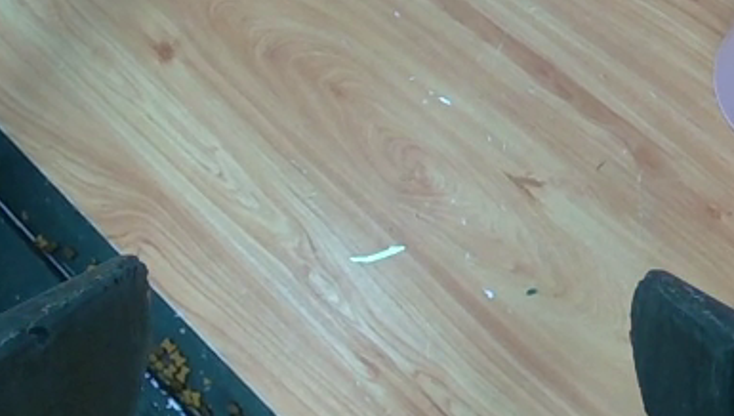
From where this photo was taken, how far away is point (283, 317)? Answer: 50.8 centimetres
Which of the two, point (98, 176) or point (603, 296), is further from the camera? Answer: Point (98, 176)
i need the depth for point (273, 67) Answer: 54.9 centimetres
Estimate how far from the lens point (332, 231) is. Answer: 51.4 centimetres
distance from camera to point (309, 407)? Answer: 49.2 centimetres
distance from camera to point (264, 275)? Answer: 51.7 centimetres
